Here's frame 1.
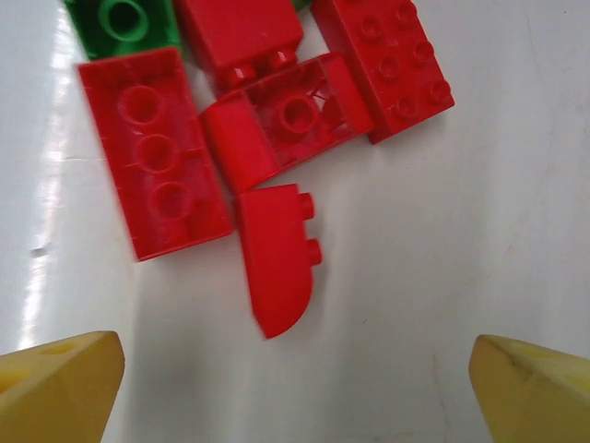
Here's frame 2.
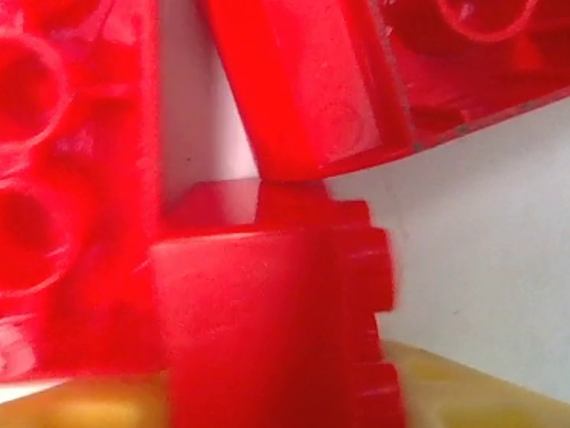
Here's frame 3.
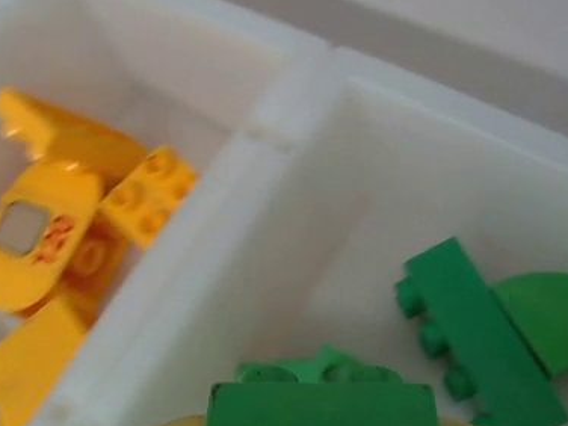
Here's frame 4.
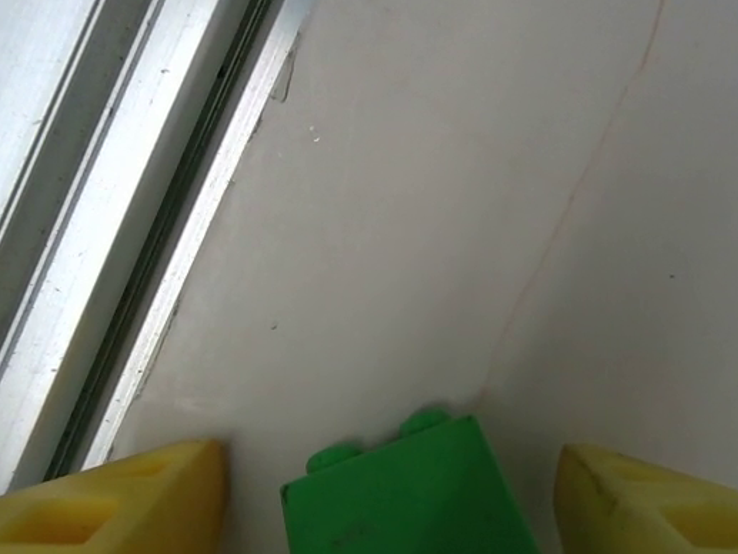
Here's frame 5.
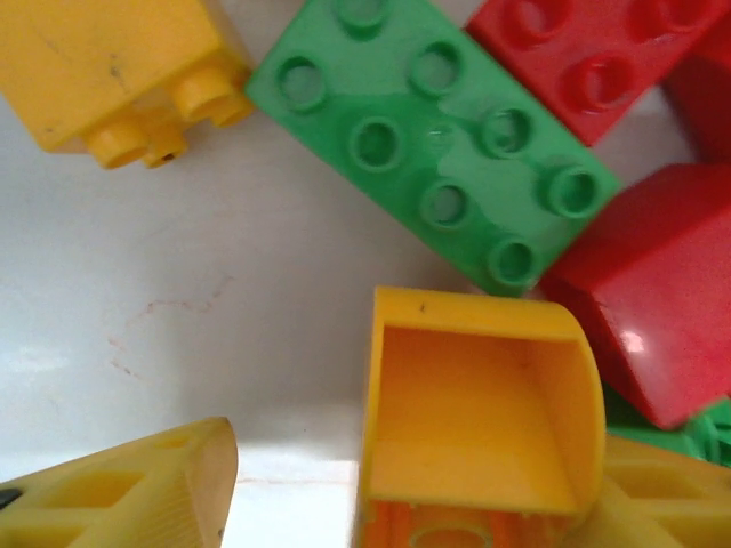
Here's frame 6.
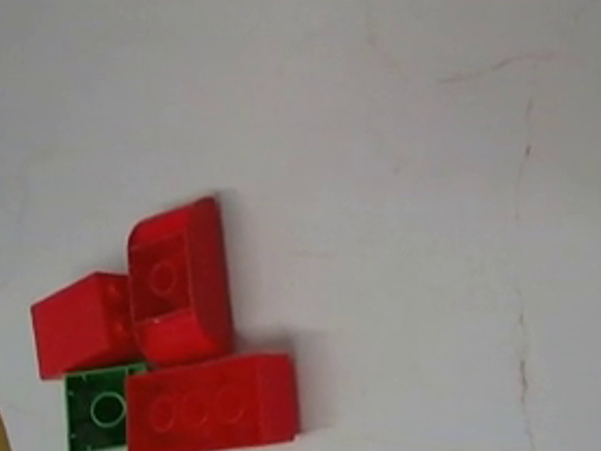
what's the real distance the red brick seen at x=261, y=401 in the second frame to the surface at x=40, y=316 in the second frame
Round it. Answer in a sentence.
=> The distance of the red brick seen at x=261, y=401 in the second frame from the surface at x=40, y=316 in the second frame is about 1 inch.
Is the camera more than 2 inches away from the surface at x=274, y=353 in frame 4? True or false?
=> true
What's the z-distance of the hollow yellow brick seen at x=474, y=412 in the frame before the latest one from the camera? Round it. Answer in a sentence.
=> The distance from the camera to the hollow yellow brick seen at x=474, y=412 in the frame before the latest one is 3 inches.
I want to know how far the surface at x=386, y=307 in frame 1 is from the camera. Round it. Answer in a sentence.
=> Seen from the camera, the surface at x=386, y=307 in frame 1 lies at a depth of 6 inches.
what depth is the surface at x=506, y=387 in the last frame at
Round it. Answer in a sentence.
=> The surface at x=506, y=387 in the last frame appears at a camera distance of 11 inches.
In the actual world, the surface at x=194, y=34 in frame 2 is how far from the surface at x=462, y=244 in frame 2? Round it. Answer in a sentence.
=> A straight line from the surface at x=194, y=34 in frame 2 to the surface at x=462, y=244 in frame 2 would be 2 inches long.
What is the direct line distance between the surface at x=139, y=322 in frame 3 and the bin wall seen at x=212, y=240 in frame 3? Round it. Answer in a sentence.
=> Going straight from the surface at x=139, y=322 in frame 3 to the bin wall seen at x=212, y=240 in frame 3 covers 1 inch.
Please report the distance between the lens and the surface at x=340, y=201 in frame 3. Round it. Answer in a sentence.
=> The range from the camera to the surface at x=340, y=201 in frame 3 is 8 inches.
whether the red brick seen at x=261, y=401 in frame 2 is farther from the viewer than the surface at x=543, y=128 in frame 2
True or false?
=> false
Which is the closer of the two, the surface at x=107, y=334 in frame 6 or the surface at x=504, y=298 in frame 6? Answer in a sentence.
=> When the surface at x=107, y=334 in frame 6 and the surface at x=504, y=298 in frame 6 are compared by distance to the camera, the closer is the surface at x=504, y=298 in frame 6.
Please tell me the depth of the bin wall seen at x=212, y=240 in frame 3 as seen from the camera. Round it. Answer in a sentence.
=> The distance from the camera to the bin wall seen at x=212, y=240 in frame 3 is 6 inches.
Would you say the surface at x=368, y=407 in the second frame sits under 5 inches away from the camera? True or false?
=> true
